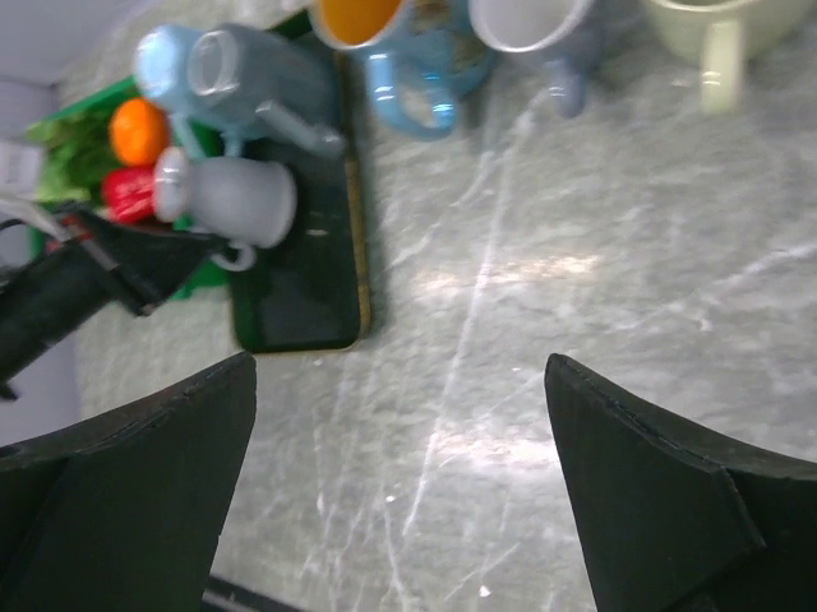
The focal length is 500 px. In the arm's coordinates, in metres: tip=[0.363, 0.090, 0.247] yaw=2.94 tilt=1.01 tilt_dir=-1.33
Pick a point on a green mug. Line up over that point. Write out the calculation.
Green mug: at (716, 35)
Where the gripper would land: (606, 331)
Gap right in the image ≈ 0.071 m
Gap up in the image ≈ 0.146 m
Image right, in the arm's axes = (cos(yaw), sin(yaw)) = (cos(2.94), sin(2.94)) = (-0.980, 0.200)
Image up, in the arm's axes = (-sin(yaw), cos(yaw)) = (-0.200, -0.980)
Move = gap right * image right + gap up * image up = 0.071 * (-0.980, 0.200) + 0.146 * (-0.200, -0.980) = (-0.099, -0.129) m
Target = tip + move = (0.363, 0.090) + (-0.099, -0.129) = (0.264, -0.039) m
Length of the move = sqrt((-0.099)^2 + (-0.129)^2) = 0.163 m
Lined up before moving (within 0.02 m)? 0.163 >= 0.02, so no
